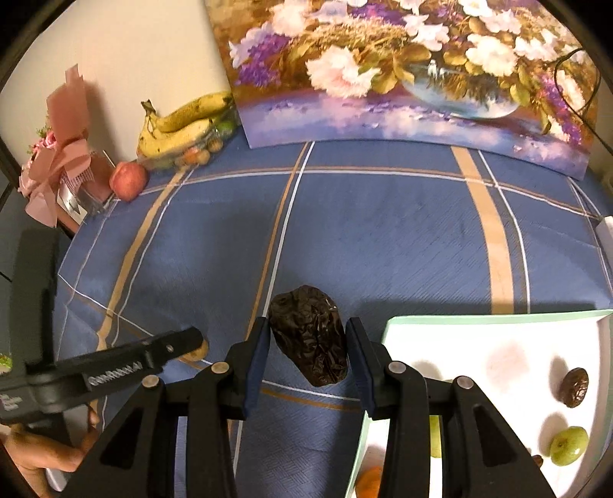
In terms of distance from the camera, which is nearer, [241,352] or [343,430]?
[241,352]

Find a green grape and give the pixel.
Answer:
(568, 446)

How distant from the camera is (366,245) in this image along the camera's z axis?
0.20 m

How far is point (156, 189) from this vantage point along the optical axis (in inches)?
13.79

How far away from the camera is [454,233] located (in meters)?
0.18

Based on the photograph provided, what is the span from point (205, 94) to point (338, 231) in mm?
372

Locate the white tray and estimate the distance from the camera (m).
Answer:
(495, 320), 0.124 m

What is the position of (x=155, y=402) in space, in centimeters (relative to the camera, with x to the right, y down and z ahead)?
(-5.1, 4.7, 5.7)

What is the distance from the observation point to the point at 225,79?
30.0 cm

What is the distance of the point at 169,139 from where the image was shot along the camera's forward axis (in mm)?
306

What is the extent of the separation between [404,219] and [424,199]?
0.118 feet

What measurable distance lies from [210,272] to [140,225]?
0.20 meters

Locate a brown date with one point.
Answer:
(575,387)

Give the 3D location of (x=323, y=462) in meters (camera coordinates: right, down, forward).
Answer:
(0.013, 0.147, 0.126)

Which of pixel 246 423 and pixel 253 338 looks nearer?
pixel 253 338

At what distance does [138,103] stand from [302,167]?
1.412 ft

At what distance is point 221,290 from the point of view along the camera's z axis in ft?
0.70

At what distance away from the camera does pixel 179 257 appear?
24.9cm

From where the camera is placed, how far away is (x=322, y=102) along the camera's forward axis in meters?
0.25

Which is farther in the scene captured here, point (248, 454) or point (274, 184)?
point (274, 184)
